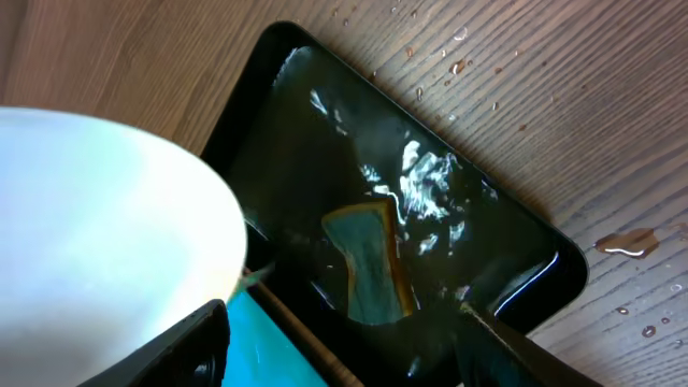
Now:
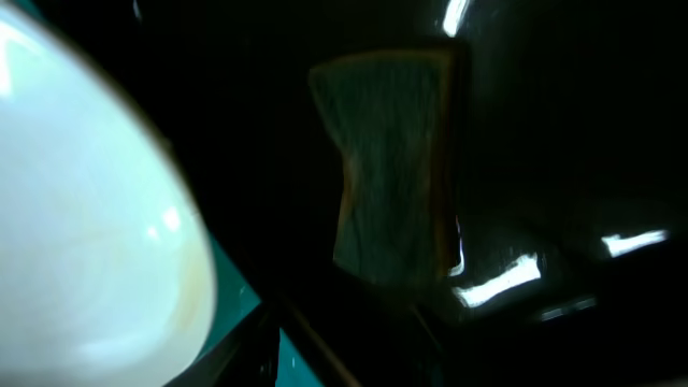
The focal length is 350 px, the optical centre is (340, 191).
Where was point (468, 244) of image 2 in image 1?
[421, 296]
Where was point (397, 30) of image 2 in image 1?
[360, 192]
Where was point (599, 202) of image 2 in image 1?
[475, 261]
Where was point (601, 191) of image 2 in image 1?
[474, 255]
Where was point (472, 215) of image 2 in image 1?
[418, 278]
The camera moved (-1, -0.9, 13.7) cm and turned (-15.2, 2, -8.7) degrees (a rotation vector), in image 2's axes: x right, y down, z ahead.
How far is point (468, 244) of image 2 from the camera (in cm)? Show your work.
In image 1: (421, 296)
Lens distortion: small
Corrected for the turn = (421, 296) rotated by (15.2, -2, 8.7) degrees = (396, 210)
Disparity in x = 396 - 468 = -72 px
Pixels from centre = 396 - 340 = 56 px
Depth = (focal length × move right - pixels from centre × move ahead) / disparity = (350 × (-1) - 56 × 13.7) / (-72) = (-350 - 767.2) / (-72) = -1117.2 / (-72) = 15.5 cm
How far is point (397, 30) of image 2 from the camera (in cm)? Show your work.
In image 1: (360, 192)
Lens distortion: small
Corrected for the turn = (360, 192) rotated by (15.2, -2, 8.7) degrees = (355, 100)
Disparity in y = 100 - 30 = 70 px
Pixels from centre = 100 - 191 = -91 px
Depth = (focal length × move down - pixels from centre × move ahead) / disparity = (350 × (-0.9) - (-91) × 13.7) / 70 = (-315 - (-1246.7)) / 70 = 931.7 / 70 = 13.3 cm
